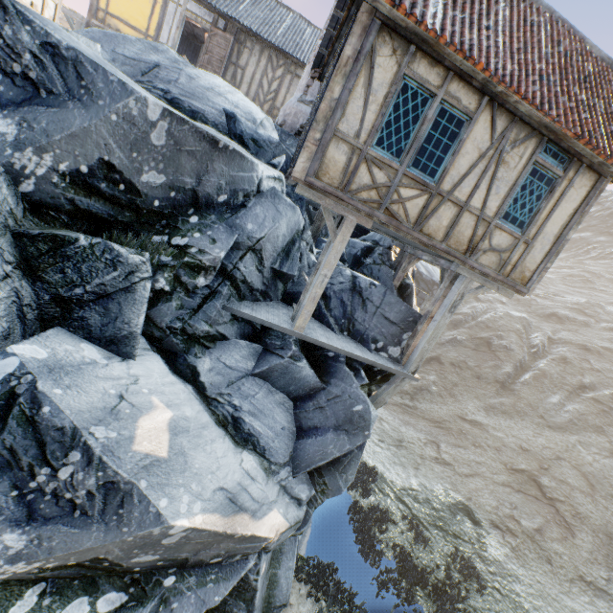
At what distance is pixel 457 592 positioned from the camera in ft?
34.0

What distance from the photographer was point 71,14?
1385cm

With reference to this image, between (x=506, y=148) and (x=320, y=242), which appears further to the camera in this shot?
(x=320, y=242)

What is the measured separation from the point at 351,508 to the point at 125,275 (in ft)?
39.9

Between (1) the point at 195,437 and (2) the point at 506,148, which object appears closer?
(1) the point at 195,437

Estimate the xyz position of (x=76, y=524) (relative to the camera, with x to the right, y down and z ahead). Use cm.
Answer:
(-279, 264, 371)

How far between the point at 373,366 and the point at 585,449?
64.7 feet

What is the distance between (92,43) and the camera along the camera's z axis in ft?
17.2

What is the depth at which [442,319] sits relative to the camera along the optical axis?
762 centimetres

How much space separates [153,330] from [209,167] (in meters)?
3.32

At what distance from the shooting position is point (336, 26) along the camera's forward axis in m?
8.09

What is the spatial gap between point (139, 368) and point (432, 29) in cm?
742

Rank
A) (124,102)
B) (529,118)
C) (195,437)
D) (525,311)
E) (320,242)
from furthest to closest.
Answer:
(525,311) → (320,242) → (529,118) → (195,437) → (124,102)

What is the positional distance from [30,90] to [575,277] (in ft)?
239

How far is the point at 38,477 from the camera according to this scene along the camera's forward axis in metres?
3.53

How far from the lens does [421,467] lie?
51.3ft

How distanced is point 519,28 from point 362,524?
15140 mm

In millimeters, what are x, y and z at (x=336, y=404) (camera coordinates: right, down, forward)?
(747, 2431, 7590)

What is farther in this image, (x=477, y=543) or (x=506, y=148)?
(x=477, y=543)

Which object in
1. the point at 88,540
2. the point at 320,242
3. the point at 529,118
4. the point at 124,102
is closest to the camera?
the point at 88,540

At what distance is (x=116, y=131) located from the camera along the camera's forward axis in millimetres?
4316

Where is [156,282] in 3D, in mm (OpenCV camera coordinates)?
(-2713, -442, 5547)

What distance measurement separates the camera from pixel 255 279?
7.33 metres
